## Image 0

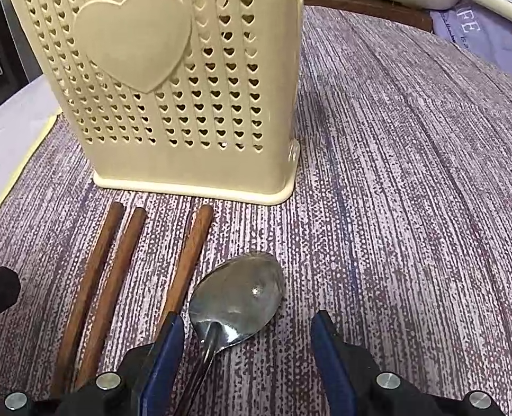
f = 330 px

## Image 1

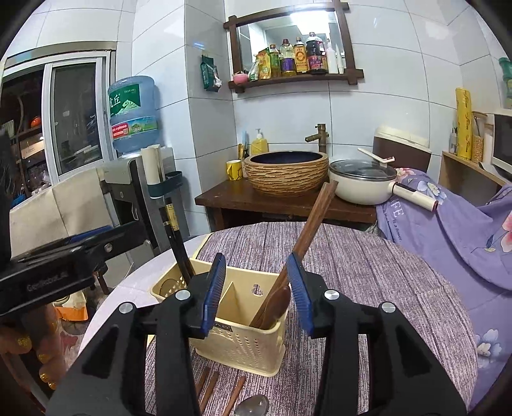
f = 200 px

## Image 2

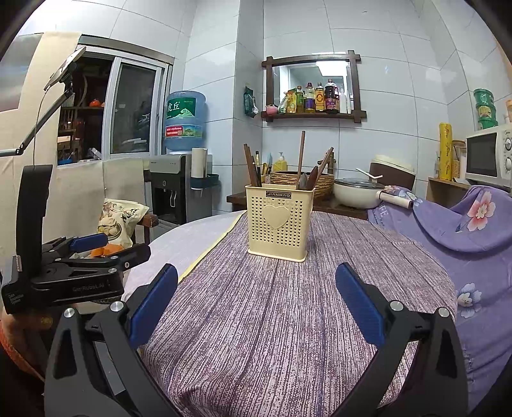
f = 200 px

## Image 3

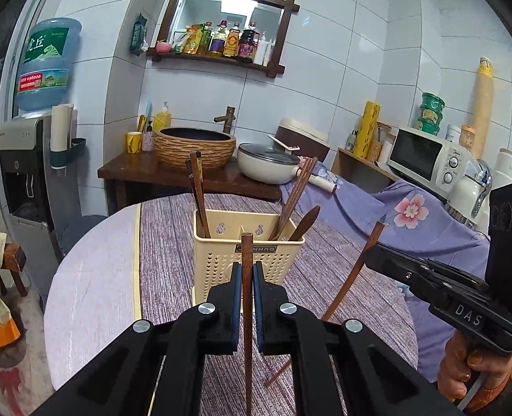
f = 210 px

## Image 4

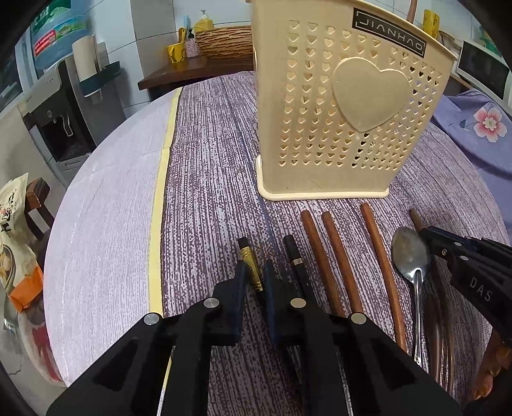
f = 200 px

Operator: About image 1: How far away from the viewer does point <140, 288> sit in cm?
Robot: 37.1 centimeters
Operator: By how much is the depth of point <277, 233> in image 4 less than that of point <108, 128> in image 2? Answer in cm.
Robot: 71.6 centimeters
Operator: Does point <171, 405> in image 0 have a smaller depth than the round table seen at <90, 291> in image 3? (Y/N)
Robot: Y
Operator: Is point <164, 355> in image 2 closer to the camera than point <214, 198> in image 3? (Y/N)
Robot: Y
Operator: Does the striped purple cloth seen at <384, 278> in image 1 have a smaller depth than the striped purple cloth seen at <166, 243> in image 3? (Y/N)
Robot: Y
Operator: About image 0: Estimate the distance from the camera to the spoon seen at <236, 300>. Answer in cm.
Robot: 13.3 centimeters
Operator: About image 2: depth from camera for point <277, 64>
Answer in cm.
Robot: 126.8 centimeters
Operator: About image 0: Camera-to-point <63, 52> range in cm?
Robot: 12.5 centimeters
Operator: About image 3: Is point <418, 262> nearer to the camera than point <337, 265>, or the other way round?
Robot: point <418, 262>
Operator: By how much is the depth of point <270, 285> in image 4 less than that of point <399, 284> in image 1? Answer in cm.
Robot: 21.2 centimeters
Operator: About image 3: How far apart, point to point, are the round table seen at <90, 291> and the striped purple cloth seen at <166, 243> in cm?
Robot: 20.1 centimeters
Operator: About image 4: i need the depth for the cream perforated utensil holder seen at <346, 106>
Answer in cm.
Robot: 9.2 centimeters
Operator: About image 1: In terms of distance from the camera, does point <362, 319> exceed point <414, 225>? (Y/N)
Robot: N
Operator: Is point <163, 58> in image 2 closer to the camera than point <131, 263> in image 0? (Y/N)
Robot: N
